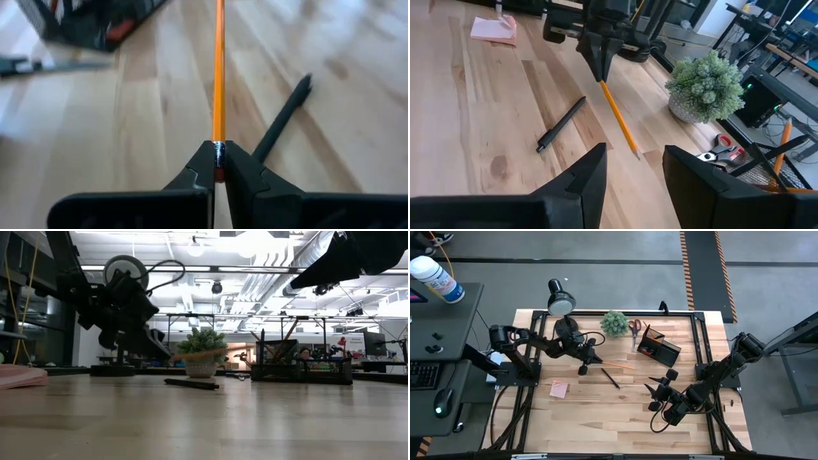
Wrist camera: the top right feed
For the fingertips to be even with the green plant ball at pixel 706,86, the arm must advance 0.253 m.
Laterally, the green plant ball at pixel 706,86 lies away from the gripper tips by 0.139 m right.
